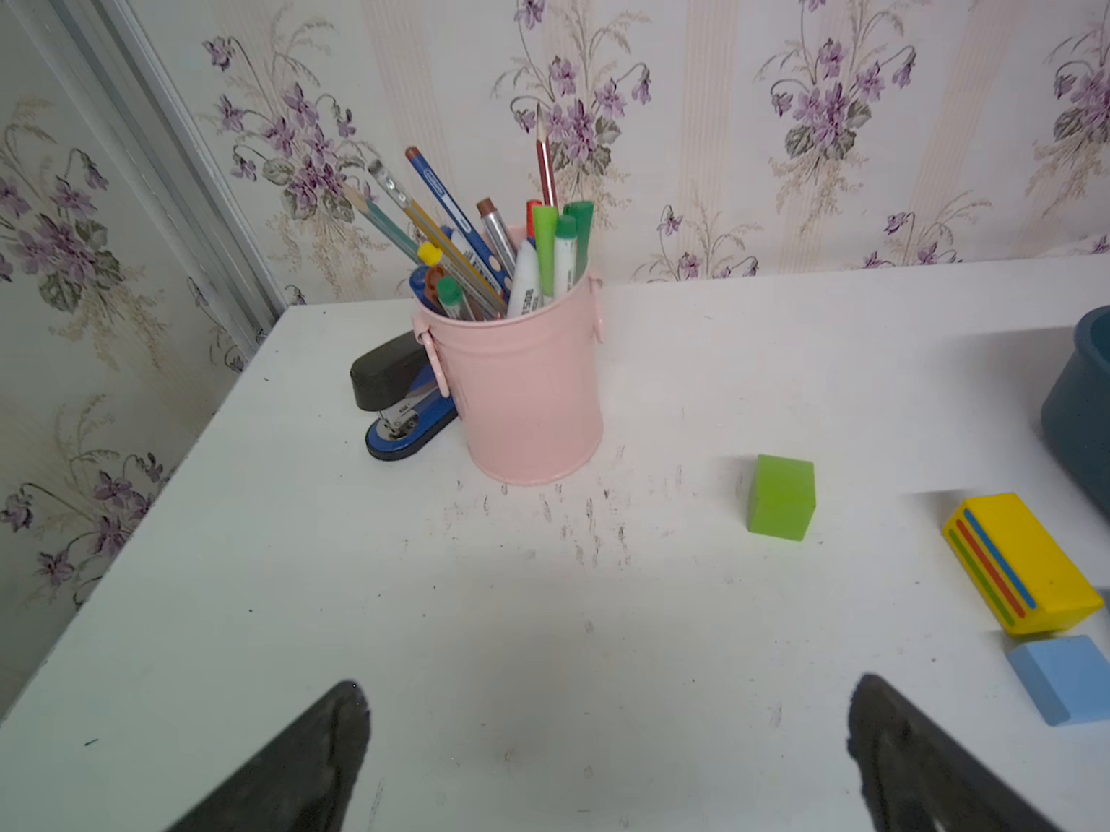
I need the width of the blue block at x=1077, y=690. 1.4 inches
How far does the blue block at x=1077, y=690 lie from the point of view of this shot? 7.8 inches
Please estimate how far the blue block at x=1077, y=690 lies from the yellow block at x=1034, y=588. 1.5 inches
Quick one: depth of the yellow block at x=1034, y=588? 8.4 inches
